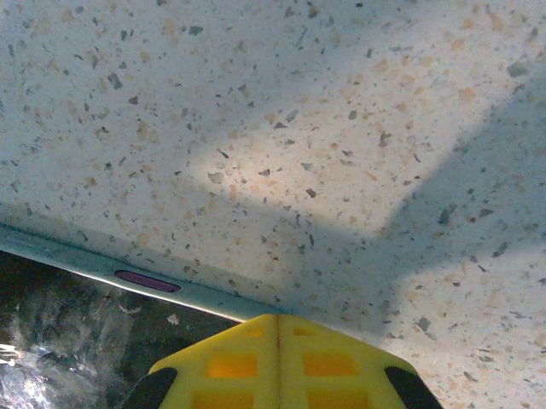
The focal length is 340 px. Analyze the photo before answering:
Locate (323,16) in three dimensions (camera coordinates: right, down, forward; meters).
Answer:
(0.012, -0.046, 0.079)

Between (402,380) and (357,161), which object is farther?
(357,161)

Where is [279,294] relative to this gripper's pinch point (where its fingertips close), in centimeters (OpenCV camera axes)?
(0.0, -0.8, 0.8)

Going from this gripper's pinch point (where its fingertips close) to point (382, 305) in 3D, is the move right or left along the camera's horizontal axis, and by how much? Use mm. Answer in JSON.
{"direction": "right", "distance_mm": 29}

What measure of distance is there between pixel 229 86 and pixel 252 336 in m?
0.064

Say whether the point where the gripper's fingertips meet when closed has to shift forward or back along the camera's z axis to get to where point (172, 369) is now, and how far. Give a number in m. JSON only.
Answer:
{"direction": "back", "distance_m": 0.030}

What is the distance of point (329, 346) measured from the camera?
0.072m

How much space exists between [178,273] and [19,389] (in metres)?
0.099

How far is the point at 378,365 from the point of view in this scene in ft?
0.207

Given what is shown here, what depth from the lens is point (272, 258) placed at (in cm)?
9.8

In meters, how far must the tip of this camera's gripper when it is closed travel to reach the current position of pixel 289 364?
0.029

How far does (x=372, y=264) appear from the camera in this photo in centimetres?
9.2

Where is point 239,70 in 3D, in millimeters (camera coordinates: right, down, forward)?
(-9, -36, 87)

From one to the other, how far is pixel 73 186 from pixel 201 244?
1.84 inches

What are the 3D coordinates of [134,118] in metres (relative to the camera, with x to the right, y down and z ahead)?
(-0.041, -0.026, 0.097)

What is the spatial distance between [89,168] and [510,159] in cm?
11.7

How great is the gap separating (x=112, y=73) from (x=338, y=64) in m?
0.064

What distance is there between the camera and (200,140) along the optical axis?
0.094m

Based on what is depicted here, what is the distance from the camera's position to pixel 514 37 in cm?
7.3

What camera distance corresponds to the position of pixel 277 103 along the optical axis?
0.087 metres

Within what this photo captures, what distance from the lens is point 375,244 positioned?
0.091 meters

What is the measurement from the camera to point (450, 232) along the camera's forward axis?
0.086 metres

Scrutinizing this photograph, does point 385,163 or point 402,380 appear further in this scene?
point 385,163

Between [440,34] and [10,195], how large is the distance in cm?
13.9

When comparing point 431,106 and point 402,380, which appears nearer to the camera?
point 402,380
